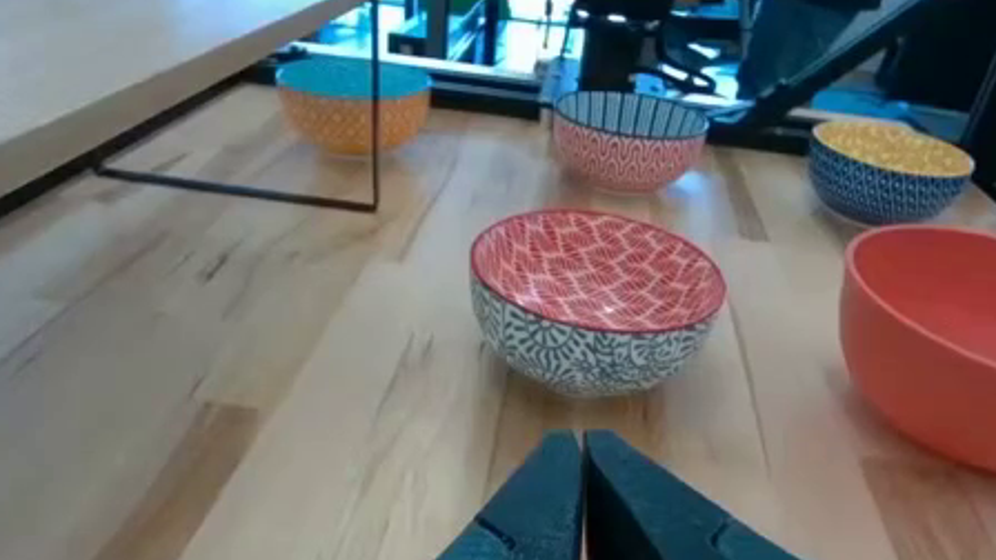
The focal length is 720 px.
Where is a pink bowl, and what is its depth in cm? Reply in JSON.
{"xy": [608, 152], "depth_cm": 55.7}
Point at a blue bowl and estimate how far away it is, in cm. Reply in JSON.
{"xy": [890, 174], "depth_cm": 53.1}
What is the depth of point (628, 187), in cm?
58.1
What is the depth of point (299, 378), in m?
0.345
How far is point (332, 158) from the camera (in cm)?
59.1
